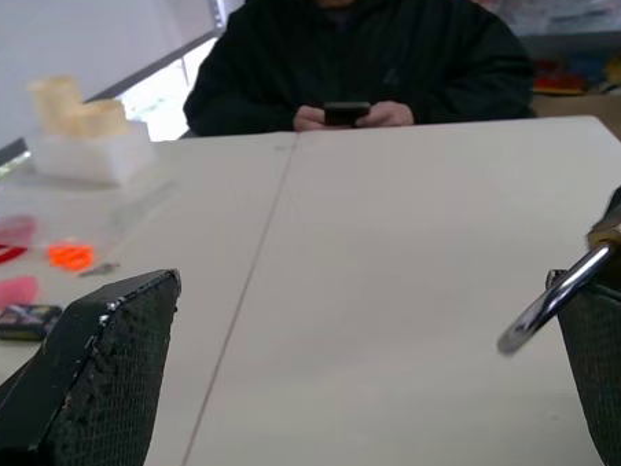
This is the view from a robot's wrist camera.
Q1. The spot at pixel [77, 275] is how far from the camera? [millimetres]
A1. 467

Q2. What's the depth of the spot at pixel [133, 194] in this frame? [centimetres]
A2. 61.2

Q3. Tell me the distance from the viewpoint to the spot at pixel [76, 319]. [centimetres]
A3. 7.3

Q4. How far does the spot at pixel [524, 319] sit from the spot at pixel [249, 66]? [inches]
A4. 39.0

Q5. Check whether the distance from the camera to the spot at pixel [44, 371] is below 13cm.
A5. Yes.

